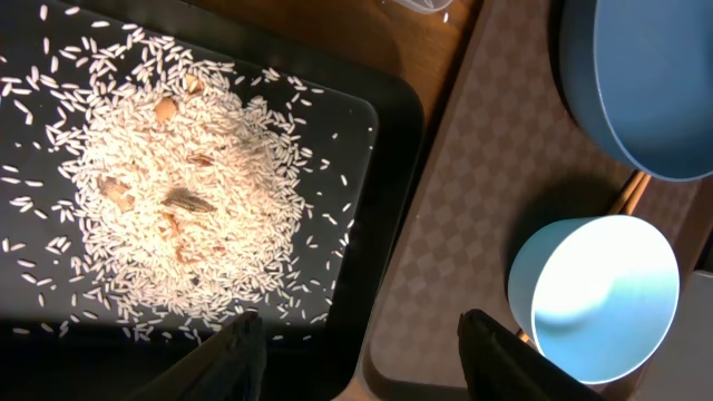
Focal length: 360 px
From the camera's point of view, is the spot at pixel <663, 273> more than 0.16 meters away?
yes
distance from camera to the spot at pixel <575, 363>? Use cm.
~26.7 centimeters
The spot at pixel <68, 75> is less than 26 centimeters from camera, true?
yes
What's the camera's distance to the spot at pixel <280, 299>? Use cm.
~22.5 centimeters
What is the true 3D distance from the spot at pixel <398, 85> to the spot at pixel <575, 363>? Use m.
~0.244 meters
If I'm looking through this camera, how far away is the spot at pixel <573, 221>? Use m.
~0.263 meters
